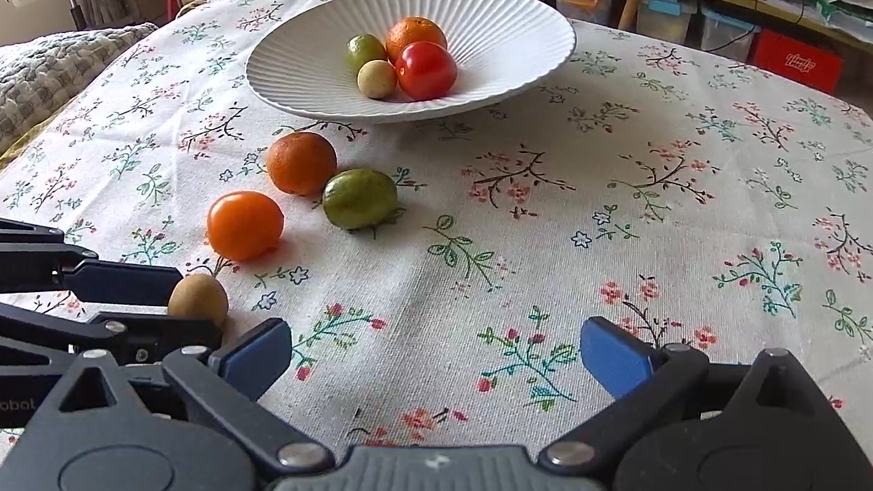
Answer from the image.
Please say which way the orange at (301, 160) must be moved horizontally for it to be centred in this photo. right
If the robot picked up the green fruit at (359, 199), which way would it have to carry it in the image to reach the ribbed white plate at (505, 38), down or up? up
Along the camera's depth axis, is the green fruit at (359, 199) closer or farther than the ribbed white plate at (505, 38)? closer
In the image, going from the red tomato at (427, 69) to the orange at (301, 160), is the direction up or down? down
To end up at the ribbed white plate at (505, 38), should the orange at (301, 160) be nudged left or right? right
